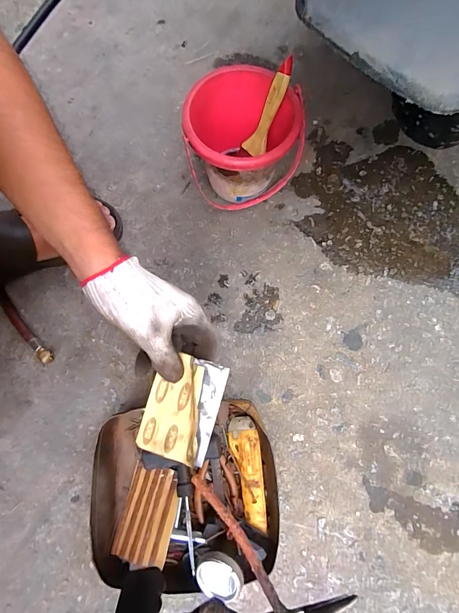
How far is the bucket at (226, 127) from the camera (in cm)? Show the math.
Opposite edges: (241, 64), (241, 209)
True size: about 20.7 cm
Apparent size = 209 - 64 = 145 px
Focal length: about 330 px
Distance = focal length * true size / apparent size = 330 * 20.7 / 145 = 47.1 cm
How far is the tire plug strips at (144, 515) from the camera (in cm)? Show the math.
Opposite edges: (159, 469), (135, 568)
True size: about 12.4 cm
Apparent size = sqrt((159 - 135)^2 + (568 - 469)^2) = 102 px
Distance = focal length * true size / apparent size = 330 * 12.4 / 102 = 40.1 cm
